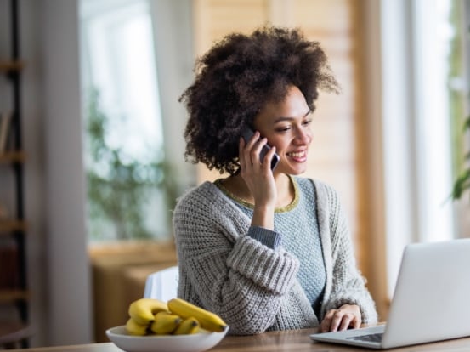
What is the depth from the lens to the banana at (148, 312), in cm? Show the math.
Opposite edges: (128, 310), (168, 310)
True span parallel to the image plane ≈ 8.4 cm
Apparent span = 168 - 128 = 40 px
Focal length ≈ 1560 px
Distance = focal length * true span / apparent span = 1560 * 8.4 / 40 = 327.6 cm
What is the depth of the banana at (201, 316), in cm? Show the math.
Opposite edges: (167, 302), (225, 328)
True span parallel to the image plane ≈ 13.3 cm
Apparent span = sqrt((225 - 167)^2 + (328 - 302)^2) = 64 px
Distance = focal length * true span / apparent span = 1560 * 13.3 / 64 = 324.2 cm
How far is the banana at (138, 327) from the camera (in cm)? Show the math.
Opposite edges: (125, 324), (147, 333)
True span parallel to the image plane ≈ 5.0 cm
Apparent span = sqrt((147 - 125)^2 + (333 - 324)^2) = 24 px
Distance = focal length * true span / apparent span = 1560 * 5.0 / 24 = 325.0 cm
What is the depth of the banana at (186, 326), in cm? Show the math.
Opposite edges: (174, 331), (199, 329)
True span parallel to the image plane ≈ 5.1 cm
Apparent span = sqrt((199 - 174)^2 + (331 - 329)^2) = 25 px
Distance = focal length * true span / apparent span = 1560 * 5.1 / 25 = 318.2 cm
